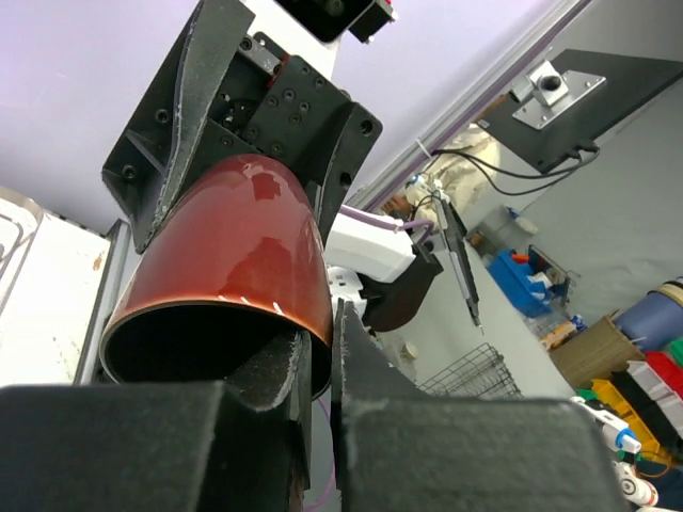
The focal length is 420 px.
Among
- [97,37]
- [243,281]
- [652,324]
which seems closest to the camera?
[243,281]

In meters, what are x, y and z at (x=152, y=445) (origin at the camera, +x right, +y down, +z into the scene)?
(-0.016, 0.015, 0.034)

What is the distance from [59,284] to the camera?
522mm

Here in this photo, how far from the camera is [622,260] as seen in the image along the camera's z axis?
94.63 inches

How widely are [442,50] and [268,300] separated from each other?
0.619 meters

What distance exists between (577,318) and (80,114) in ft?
8.130

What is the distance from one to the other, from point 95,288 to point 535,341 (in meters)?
2.294

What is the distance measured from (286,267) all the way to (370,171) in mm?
614

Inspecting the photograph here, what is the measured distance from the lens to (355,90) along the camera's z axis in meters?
0.618

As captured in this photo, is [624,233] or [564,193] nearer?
[624,233]

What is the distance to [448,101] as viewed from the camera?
0.672 metres

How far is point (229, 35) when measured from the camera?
0.587 feet

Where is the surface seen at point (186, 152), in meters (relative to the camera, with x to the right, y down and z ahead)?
(-0.061, -0.041, 0.157)

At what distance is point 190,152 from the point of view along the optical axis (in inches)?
6.24

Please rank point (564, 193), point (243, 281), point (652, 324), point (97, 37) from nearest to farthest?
point (243, 281), point (97, 37), point (652, 324), point (564, 193)

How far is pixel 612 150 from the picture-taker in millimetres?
2769

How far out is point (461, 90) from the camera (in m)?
0.664

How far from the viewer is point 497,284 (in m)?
2.671

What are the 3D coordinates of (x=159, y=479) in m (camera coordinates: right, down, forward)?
(-0.015, 0.017, 0.032)

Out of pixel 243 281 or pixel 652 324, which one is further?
pixel 652 324

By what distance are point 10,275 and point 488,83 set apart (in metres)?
0.697

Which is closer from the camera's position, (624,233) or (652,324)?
(652,324)

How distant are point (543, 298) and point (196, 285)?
2.694 m
